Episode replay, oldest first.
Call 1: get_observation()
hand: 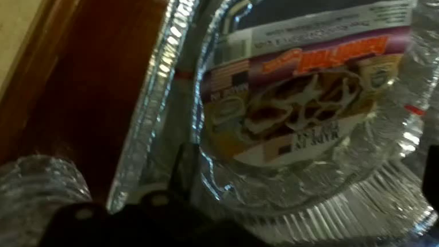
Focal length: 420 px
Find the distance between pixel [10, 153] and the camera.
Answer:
10.2 inches
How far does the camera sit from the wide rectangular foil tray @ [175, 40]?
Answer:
8.3 inches
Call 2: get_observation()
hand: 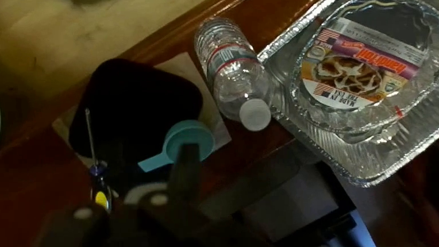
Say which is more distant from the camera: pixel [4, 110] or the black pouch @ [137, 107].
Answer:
pixel [4, 110]
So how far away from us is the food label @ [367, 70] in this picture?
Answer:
24.3 inches
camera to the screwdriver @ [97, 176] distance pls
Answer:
24.1 inches
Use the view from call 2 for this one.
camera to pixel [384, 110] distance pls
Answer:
25.8 inches
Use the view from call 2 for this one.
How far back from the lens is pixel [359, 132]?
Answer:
26.2 inches
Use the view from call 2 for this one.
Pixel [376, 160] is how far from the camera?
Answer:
26.4 inches
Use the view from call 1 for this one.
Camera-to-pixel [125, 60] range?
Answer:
10.4 inches
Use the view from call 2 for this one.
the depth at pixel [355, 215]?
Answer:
72.3 inches
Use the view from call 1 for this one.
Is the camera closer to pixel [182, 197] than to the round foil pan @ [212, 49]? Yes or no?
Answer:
yes
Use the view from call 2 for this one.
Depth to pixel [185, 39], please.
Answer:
21.4 inches
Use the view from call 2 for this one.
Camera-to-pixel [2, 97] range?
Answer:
27.5 inches
